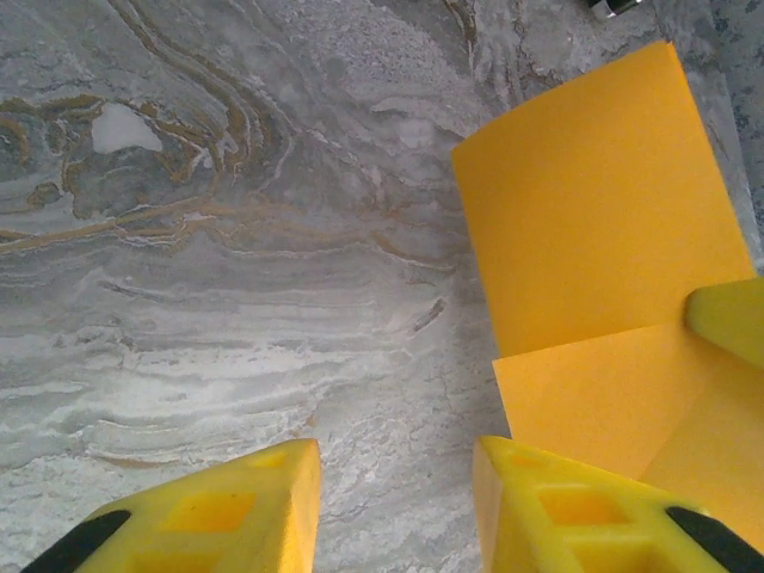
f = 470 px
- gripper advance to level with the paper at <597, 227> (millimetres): 104
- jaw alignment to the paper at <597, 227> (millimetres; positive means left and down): [-78, -15]
